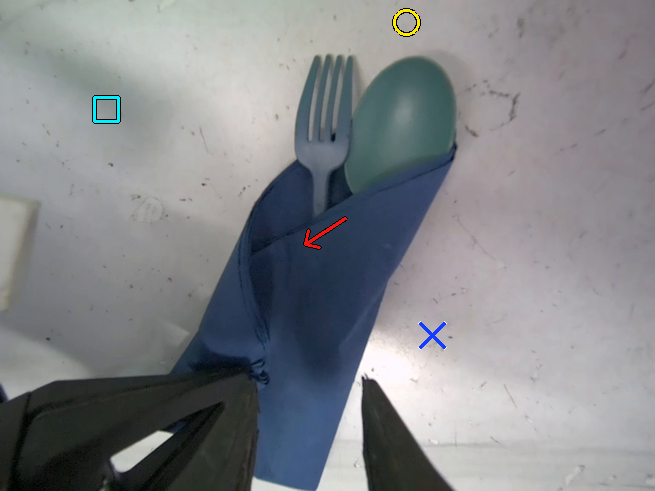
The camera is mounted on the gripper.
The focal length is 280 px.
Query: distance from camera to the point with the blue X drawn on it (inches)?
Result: 5.4 in
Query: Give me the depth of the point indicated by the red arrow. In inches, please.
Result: 4.9 in
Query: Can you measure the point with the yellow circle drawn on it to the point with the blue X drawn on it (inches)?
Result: 5.1 in
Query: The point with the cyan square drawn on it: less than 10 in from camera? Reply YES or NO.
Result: YES
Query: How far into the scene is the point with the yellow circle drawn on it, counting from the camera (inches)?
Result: 4.6 in
